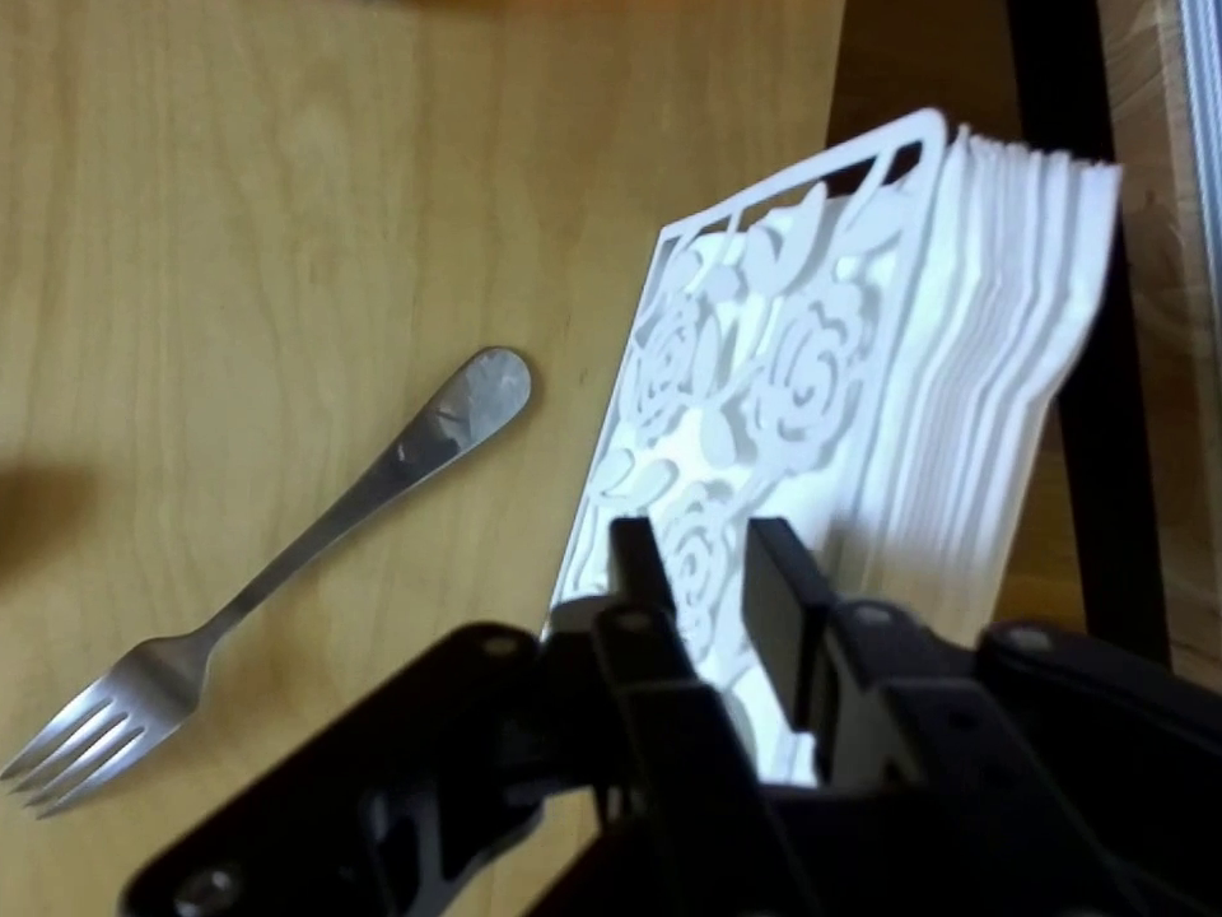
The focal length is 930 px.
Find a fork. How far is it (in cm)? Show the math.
Position in the image: (133, 708)
Edges: (24, 800), (527, 368)
Apparent size = √((527 − 24)² + (800 − 368)²) = 663 px
Physical size ≈ 21.0 cm
Depth = focal length × physical size / apparent size = 930 × 21.0 / 663 = 29.5 cm
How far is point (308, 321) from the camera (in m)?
0.299
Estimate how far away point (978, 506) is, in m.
0.169
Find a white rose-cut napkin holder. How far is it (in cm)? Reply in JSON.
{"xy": [863, 322], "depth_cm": 18.4}
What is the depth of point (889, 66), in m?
0.446
